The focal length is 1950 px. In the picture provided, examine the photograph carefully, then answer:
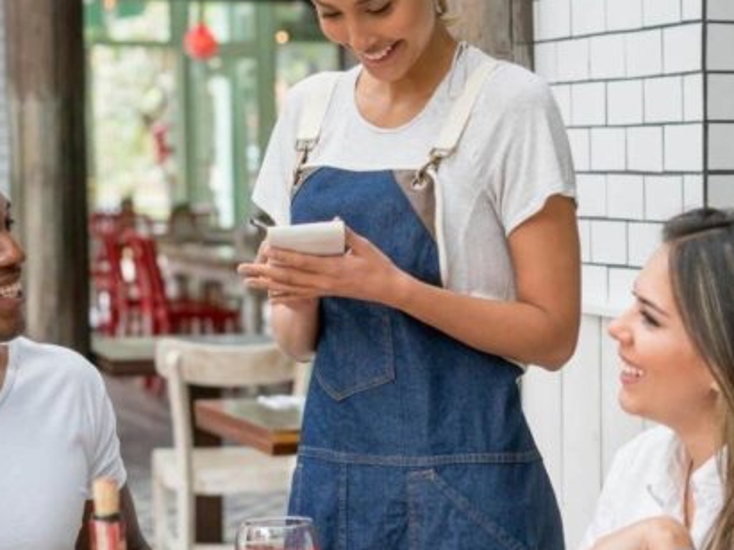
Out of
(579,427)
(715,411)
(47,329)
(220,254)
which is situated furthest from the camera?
(220,254)

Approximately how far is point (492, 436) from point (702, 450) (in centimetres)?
32

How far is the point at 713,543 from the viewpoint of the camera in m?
2.16

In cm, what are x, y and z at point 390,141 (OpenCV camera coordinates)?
(3, -18, 258)

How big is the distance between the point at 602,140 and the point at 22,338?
1.77 meters

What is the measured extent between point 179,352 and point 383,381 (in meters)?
3.40

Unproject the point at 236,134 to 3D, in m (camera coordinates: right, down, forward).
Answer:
(-1.52, -1.64, 22.91)

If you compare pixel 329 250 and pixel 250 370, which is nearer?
pixel 329 250

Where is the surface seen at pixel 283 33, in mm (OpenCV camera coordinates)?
(-819, -2368, 19152)

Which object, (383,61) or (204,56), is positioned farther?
(204,56)

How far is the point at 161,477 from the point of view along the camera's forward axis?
20.3 feet

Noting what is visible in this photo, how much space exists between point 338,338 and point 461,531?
308 millimetres

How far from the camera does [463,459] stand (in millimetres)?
2484

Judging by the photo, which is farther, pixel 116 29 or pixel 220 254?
pixel 116 29

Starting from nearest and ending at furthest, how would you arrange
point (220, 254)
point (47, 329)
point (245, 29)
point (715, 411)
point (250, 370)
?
point (715, 411) → point (250, 370) → point (47, 329) → point (220, 254) → point (245, 29)

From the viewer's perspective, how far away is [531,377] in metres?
4.30

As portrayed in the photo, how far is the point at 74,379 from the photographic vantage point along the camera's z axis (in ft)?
8.29

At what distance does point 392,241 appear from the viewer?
8.34 ft

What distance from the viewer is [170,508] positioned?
741cm

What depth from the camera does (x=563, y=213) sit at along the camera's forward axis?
2557 mm

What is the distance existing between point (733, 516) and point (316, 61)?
67.5 feet

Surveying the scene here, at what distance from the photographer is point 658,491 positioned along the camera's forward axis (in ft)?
7.68

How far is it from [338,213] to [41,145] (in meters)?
5.11
